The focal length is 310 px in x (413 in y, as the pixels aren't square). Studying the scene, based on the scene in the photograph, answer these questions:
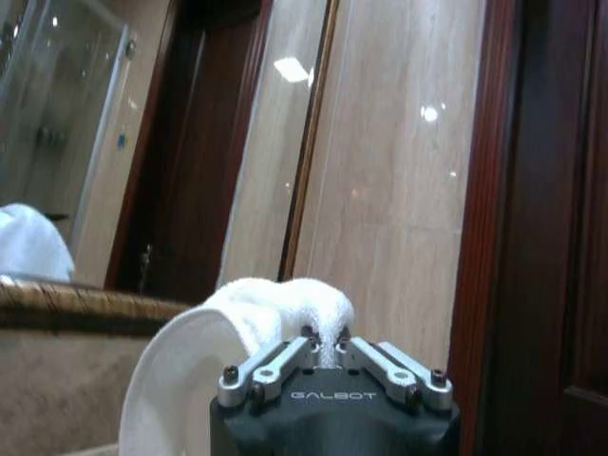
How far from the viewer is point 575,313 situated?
0.601m

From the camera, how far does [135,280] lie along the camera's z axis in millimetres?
1235

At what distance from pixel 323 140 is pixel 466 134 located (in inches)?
14.91

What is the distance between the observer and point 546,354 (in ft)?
2.003

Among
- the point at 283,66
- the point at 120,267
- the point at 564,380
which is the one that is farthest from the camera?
the point at 120,267

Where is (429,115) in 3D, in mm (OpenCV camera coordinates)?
(295, -214, 754)

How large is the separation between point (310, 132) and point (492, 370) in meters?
0.600

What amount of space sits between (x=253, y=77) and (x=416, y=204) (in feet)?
2.243

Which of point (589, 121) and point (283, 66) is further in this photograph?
point (283, 66)

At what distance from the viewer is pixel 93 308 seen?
0.406 meters

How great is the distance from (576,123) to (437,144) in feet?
0.919

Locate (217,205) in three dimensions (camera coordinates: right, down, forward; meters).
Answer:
(-0.317, -0.069, 1.066)

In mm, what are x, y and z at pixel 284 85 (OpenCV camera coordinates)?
(-80, -358, 1005)

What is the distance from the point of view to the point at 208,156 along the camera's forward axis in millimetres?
1141

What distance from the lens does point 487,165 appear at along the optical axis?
63.0 centimetres

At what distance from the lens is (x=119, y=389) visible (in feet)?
1.435

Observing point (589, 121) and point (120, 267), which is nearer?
point (589, 121)

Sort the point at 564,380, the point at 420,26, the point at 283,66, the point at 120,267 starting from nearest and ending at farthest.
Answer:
the point at 564,380 → the point at 420,26 → the point at 283,66 → the point at 120,267

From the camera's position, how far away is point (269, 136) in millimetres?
993

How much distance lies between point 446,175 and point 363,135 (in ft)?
0.782

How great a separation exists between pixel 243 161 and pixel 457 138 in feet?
2.106

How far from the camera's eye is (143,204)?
4.192 feet
